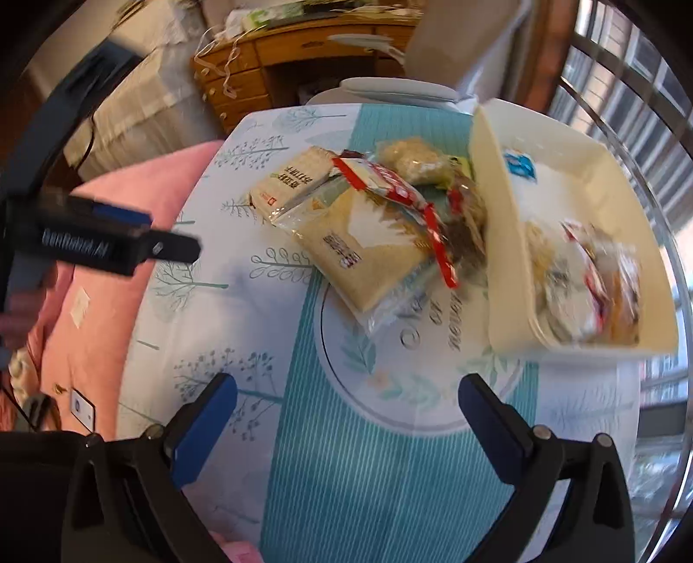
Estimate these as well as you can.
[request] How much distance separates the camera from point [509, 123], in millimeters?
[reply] The depth is 264 mm.
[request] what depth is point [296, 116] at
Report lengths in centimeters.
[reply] Somewhere near 38.0 cm.
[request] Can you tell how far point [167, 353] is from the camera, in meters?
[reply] Somewhere near 0.237 m.
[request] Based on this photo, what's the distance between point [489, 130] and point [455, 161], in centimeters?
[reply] It's about 7.8 cm.
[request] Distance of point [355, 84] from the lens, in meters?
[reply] Roughly 0.372 m from the viewpoint.
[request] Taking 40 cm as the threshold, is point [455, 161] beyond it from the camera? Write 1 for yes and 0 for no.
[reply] 0
